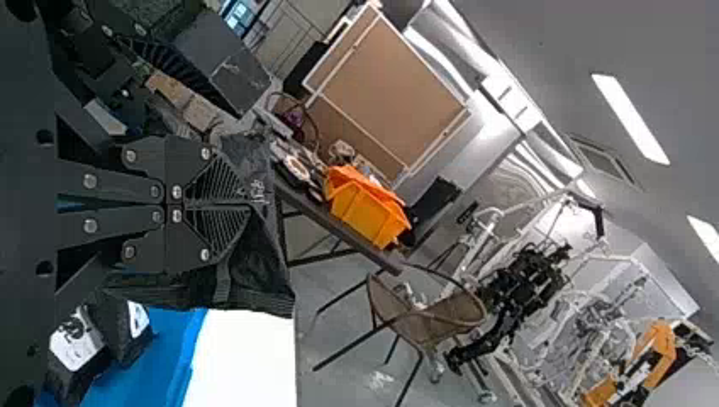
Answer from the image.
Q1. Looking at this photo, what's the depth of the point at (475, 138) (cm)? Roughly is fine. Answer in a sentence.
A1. Measured from the camera, the point at (475, 138) is 513 cm away.

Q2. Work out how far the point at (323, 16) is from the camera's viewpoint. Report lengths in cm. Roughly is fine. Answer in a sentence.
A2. From where the picture was taken, the point at (323, 16) is about 550 cm away.

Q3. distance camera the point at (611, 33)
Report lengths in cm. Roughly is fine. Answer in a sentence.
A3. The estimated depth of the point at (611, 33) from the camera is 268 cm.

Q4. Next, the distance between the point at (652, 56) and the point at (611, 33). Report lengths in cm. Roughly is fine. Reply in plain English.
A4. Straight-line distance, the point at (652, 56) to the point at (611, 33): 32 cm.

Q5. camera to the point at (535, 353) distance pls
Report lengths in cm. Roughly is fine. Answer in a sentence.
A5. Along the camera's viewing axis, the point at (535, 353) is 462 cm out.

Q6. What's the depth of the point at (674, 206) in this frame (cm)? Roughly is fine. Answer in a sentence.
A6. The point at (674, 206) is at a depth of 432 cm.

